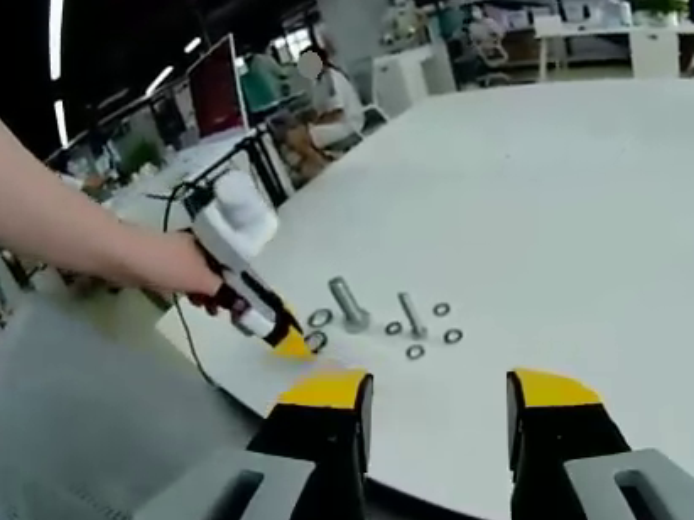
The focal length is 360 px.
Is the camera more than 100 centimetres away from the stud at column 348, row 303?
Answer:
No
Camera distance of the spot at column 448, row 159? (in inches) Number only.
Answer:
27.7
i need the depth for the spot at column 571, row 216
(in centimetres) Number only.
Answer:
40.5
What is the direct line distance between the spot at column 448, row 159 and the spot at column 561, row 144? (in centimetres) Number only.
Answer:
23.8
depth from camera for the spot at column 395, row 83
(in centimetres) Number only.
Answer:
339.5
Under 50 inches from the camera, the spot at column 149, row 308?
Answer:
No
